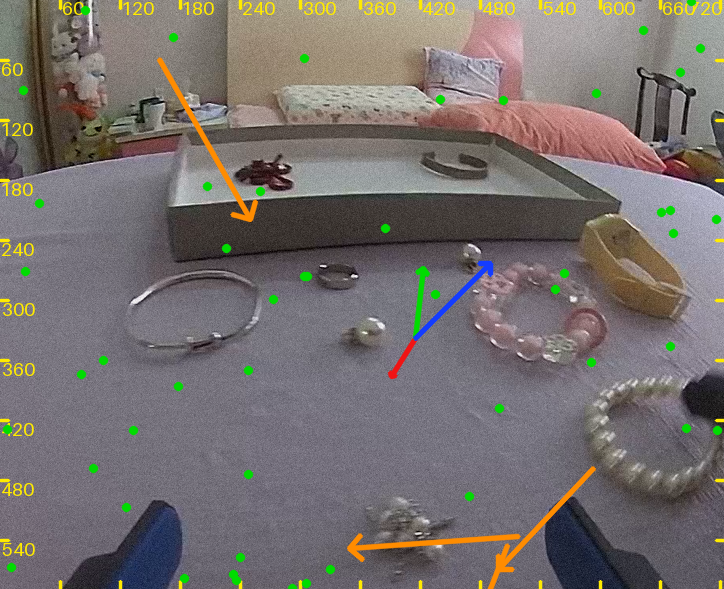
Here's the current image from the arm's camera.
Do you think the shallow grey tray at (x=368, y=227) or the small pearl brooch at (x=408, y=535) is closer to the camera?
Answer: The small pearl brooch
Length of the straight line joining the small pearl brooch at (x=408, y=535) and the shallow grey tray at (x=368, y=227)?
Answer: About 7.8in
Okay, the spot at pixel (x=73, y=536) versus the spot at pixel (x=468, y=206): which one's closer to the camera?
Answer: The spot at pixel (x=73, y=536)
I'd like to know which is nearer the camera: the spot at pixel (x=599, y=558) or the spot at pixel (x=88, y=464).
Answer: The spot at pixel (x=599, y=558)
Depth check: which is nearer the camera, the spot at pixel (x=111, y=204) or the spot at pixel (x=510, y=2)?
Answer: The spot at pixel (x=111, y=204)
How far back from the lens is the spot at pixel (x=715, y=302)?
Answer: About 11.8in
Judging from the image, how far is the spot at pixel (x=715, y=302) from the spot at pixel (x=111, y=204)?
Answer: About 18.7in
